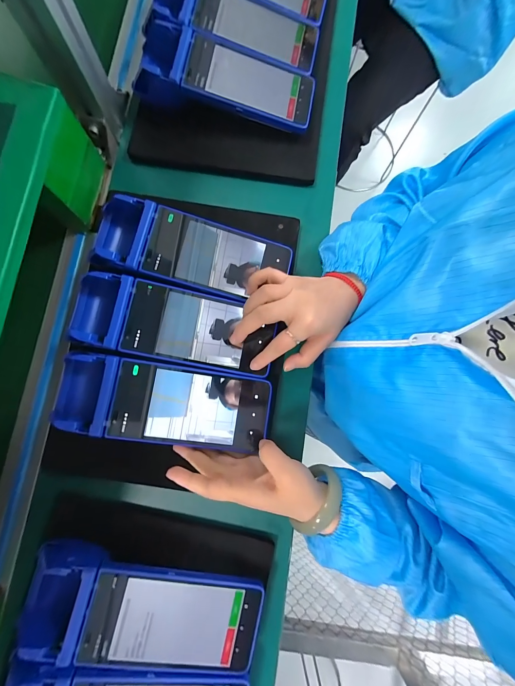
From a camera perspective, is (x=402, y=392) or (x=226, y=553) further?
(x=226, y=553)

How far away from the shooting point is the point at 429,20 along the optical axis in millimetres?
580

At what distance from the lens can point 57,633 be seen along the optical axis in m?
0.26

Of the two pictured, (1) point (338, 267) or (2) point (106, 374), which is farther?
(1) point (338, 267)

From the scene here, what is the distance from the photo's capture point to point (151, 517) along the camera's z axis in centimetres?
31.5

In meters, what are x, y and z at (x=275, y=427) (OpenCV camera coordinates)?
(0.021, 0.099, 0.330)

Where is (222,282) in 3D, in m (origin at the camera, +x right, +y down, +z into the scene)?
(-0.040, -0.069, 0.320)

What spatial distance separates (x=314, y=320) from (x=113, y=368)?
0.21 meters

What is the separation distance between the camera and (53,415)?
0.29m

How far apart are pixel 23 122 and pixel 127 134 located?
13.8 centimetres

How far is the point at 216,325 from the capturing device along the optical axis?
1.029 feet

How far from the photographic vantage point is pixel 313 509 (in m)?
0.26

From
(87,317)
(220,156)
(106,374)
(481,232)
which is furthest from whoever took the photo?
(220,156)

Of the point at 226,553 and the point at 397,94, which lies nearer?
the point at 226,553

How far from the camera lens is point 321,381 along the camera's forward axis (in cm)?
40.8

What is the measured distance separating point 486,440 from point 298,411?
185 millimetres

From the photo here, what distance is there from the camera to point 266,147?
37.3cm

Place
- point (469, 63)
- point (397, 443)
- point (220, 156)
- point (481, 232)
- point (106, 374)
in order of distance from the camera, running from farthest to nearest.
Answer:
point (469, 63) → point (220, 156) → point (106, 374) → point (397, 443) → point (481, 232)

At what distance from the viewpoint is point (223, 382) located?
1.010 ft

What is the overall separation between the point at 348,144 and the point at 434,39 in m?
0.23

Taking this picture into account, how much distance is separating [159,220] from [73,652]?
16.30 inches

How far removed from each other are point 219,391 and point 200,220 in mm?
194

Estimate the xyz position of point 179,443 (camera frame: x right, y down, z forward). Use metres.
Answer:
(-0.080, 0.104, 0.290)
